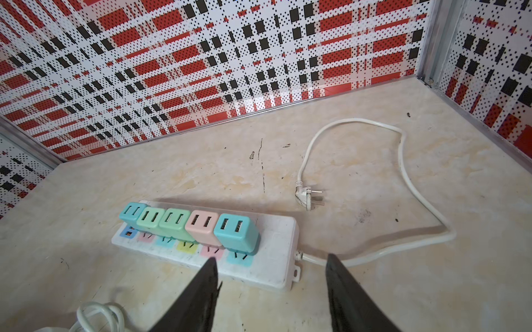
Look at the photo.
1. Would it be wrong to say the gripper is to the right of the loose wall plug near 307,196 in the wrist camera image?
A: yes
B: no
A
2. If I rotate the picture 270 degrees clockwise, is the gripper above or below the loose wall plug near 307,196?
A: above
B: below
B
